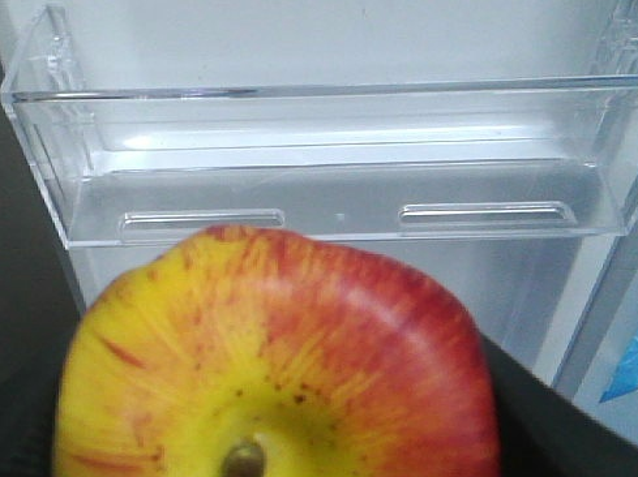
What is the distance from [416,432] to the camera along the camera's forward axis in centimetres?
8.7

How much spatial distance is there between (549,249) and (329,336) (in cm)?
37.6

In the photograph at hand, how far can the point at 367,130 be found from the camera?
36.1 cm

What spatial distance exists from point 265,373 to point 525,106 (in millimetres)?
312

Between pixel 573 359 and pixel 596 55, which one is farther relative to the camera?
pixel 573 359

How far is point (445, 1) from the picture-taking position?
32.2cm

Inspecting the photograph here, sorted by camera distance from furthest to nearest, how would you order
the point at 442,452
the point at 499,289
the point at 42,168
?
the point at 499,289
the point at 42,168
the point at 442,452

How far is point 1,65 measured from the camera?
28.9cm

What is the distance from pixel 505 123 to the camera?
0.366m

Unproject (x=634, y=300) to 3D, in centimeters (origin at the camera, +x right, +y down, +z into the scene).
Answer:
(20.5, 4.0, 44.1)

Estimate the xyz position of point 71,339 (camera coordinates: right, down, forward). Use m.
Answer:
(-0.037, 0.015, 0.096)

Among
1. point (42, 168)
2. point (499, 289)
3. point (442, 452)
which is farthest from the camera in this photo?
point (499, 289)

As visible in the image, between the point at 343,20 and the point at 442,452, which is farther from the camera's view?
the point at 343,20

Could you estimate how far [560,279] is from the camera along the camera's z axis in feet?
1.409

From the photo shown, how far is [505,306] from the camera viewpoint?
19.42 inches

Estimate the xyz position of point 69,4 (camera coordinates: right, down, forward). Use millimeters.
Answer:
(-118, -112, 299)

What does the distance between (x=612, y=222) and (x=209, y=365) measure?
283 mm

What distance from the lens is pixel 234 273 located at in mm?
91

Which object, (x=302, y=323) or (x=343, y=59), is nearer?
(x=302, y=323)

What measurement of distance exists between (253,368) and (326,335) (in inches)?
0.42

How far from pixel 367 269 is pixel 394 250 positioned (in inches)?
13.62

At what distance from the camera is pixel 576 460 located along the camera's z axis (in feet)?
0.259

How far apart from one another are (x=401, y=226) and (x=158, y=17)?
0.159m
